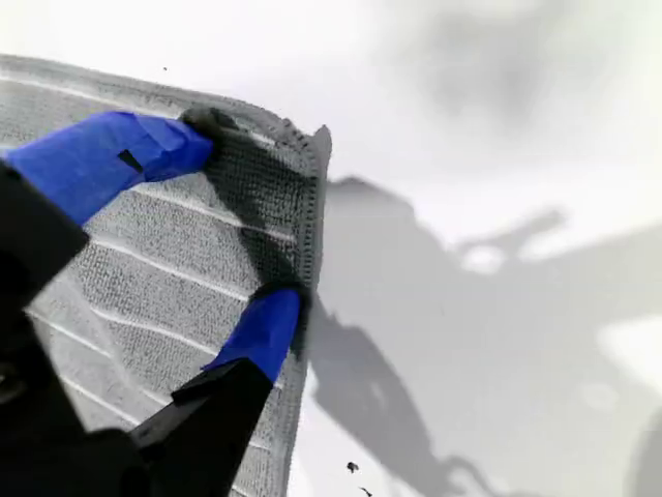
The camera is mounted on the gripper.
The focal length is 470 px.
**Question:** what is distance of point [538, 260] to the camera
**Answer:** 10.2 centimeters

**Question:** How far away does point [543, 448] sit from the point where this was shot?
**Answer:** 12.3 centimeters

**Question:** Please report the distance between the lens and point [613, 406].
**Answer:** 10.9 centimeters

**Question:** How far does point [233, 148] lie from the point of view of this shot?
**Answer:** 12.5 centimeters

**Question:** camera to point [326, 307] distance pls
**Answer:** 13.2 centimeters

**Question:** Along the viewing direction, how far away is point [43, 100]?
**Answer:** 14.9 centimeters

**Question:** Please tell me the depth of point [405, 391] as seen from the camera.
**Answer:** 13.4 centimeters

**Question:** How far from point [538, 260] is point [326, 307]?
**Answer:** 5.7 centimeters

